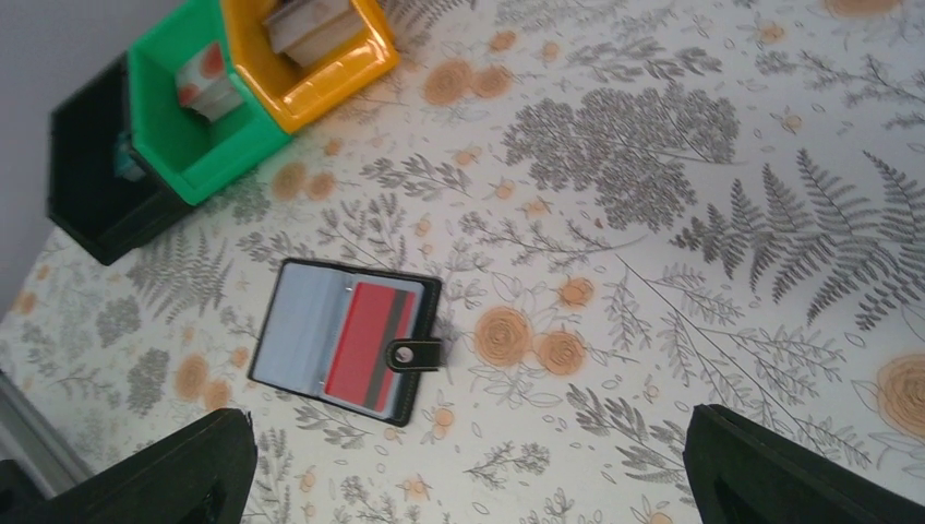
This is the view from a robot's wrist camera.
With the green tray at [219, 157] and the red card compared, the object at the greater distance from the fingertips is the green tray.
Looking at the gripper, you'd find the card holder at [348, 348] off to the left in this shot.
